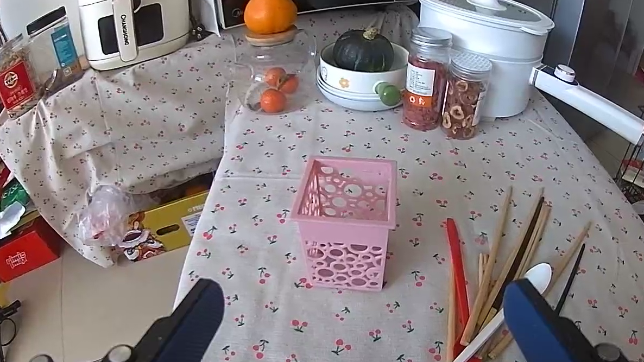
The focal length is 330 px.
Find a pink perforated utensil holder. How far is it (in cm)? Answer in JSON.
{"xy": [346, 238], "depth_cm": 25.0}
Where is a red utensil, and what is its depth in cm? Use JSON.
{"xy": [459, 280], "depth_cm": 30.1}
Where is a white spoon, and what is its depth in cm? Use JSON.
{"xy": [485, 336], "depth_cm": 24.5}
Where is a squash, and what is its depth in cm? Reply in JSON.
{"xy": [363, 52], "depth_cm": 48.5}
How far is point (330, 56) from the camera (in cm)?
52.7
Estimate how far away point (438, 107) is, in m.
0.473
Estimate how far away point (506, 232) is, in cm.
35.7
